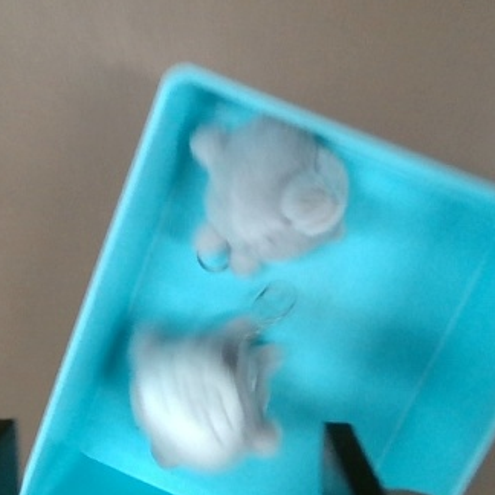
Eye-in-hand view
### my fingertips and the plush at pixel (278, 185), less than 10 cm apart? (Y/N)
N

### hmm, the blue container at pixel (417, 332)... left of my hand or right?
right

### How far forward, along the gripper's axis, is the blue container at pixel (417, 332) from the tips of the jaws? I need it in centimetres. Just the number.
25.1

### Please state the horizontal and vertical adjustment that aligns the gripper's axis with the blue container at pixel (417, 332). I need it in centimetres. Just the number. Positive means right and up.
(15.9, -2.6)

